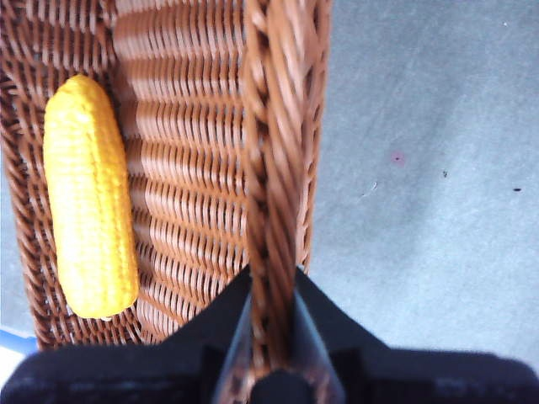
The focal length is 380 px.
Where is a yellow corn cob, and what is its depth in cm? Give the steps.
Location: (82, 147)
Endpoints: (74, 76), (104, 316)
Span in the image = √((104 - 74)² + (316 - 76)²) = 242 px
Physical span ≈ 13.9 cm
Distance from the camera = focal length · physical span / span in the image = 380 · 13.9 / 242 = 21.8 cm
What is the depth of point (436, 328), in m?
0.321
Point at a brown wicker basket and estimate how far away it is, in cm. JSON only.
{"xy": [220, 114], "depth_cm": 18.2}
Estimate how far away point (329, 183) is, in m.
0.311
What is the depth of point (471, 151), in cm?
29.4
